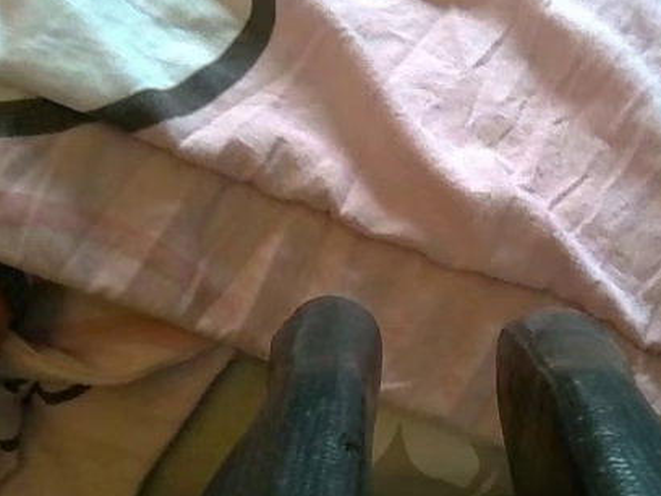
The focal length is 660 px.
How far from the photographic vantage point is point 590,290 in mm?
207

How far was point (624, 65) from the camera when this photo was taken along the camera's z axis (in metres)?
0.240

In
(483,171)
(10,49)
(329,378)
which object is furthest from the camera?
(483,171)

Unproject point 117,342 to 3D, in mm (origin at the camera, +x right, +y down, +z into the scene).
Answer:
(-70, 32, 221)

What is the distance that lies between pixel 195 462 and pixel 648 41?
0.781 ft

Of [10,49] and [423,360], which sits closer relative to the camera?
[10,49]

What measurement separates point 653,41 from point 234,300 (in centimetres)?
18.6

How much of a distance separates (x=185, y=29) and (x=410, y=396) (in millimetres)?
144

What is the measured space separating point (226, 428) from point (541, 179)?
147 millimetres

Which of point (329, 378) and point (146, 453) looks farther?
point (146, 453)

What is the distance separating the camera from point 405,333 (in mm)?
218

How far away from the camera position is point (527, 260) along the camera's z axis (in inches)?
8.23

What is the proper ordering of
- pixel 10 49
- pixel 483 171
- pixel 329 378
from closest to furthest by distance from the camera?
pixel 329 378 → pixel 10 49 → pixel 483 171

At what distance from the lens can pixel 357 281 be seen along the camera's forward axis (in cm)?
21.7

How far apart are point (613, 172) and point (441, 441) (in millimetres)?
116

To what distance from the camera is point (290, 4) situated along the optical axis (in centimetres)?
23.2

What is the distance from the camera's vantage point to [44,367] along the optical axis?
217 millimetres

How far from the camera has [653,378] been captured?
0.679 ft

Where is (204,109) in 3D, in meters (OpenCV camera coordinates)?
(-0.039, -0.043, 0.213)

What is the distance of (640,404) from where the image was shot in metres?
0.067

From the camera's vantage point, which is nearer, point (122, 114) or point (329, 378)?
point (329, 378)

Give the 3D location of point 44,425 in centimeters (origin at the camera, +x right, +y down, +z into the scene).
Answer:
(-10.1, 6.3, 23.6)

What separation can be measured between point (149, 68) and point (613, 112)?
0.160 metres
